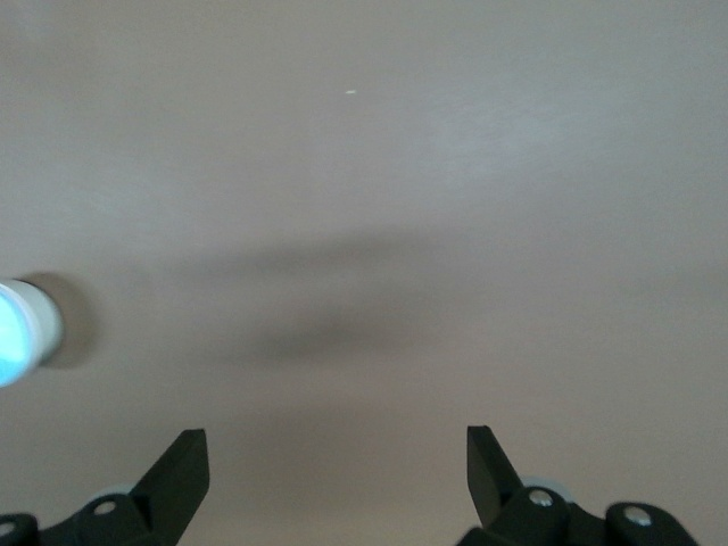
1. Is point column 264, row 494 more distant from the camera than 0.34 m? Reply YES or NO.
YES
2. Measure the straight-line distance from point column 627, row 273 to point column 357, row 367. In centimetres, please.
29.6
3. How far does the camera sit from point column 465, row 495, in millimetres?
506
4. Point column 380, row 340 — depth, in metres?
0.482
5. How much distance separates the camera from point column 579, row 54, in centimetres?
40.1
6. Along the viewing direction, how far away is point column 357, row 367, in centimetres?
49.1
